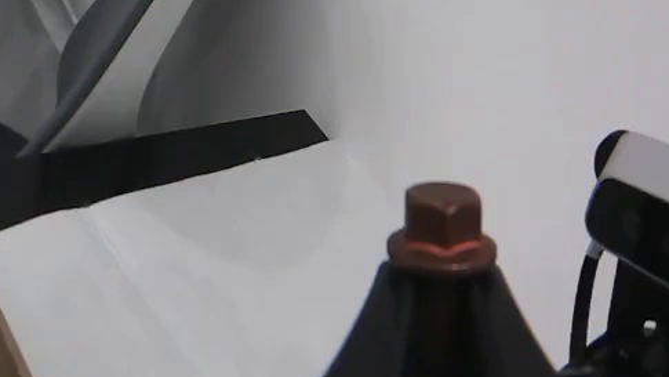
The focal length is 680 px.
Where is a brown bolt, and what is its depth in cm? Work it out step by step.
Pixel: (440, 239)
Edges: (442, 182), (442, 272)
Size in pixels = 272 − 182 = 90 px
Actual size ≈ 1.5 cm
Depth = focal length × actual size / size in pixels = 680 × 1.5 / 90 = 11.3 cm
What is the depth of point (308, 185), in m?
0.621
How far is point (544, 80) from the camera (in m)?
0.540
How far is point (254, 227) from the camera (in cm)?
56.1
